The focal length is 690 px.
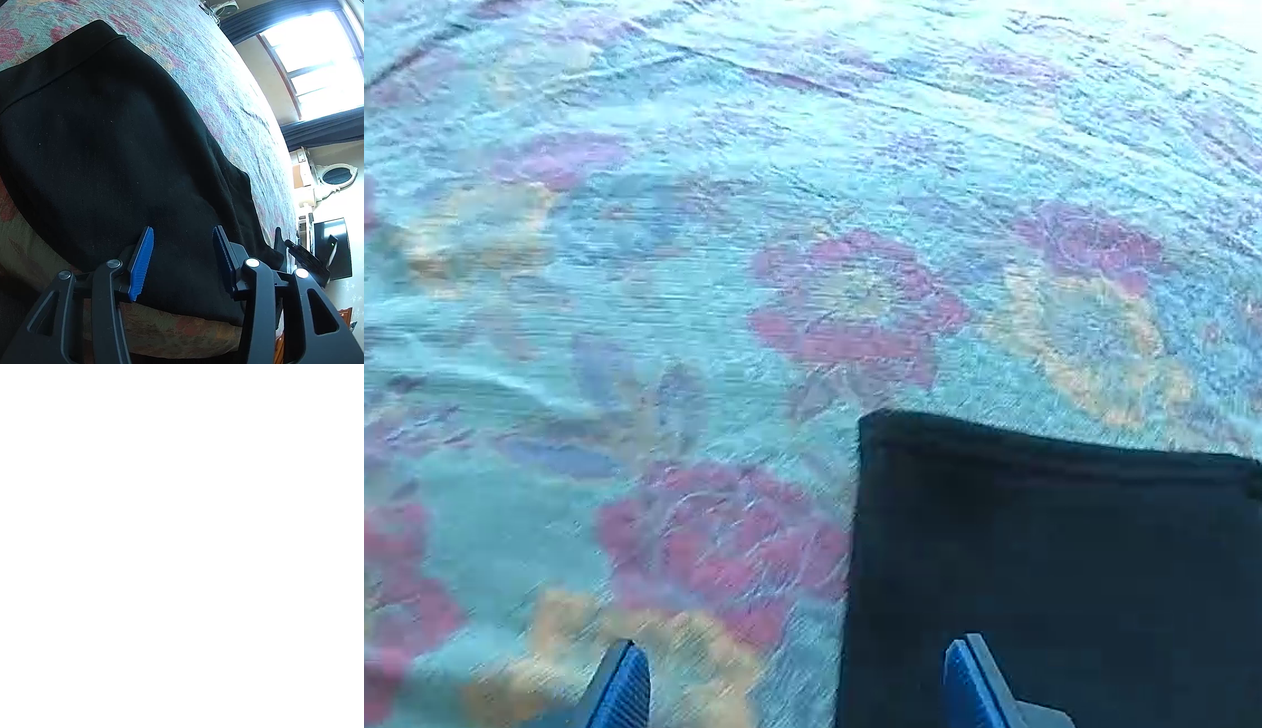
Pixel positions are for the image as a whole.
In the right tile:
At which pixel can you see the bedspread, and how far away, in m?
[685, 148], 0.300 m

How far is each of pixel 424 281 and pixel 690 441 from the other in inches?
5.44

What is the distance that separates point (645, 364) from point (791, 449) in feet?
0.187

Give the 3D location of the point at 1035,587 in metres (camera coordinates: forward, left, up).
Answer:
(0.164, -0.058, -0.056)

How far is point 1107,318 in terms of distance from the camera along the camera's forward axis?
25.0cm

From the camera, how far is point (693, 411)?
0.210 metres

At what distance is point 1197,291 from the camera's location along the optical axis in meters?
0.267

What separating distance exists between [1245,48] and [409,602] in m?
0.729

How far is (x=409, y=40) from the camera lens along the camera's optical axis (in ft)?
1.313

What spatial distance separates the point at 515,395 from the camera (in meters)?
0.211

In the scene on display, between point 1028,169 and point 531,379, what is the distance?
0.237m

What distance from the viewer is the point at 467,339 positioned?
22.5 cm

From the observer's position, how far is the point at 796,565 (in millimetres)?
181

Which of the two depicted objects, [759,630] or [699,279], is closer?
[759,630]

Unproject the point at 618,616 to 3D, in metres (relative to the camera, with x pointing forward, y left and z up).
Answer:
(0.168, 0.052, -0.066)

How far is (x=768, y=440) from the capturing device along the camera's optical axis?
20.5 cm

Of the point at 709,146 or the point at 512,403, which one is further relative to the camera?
the point at 709,146

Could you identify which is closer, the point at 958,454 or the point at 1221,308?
the point at 958,454
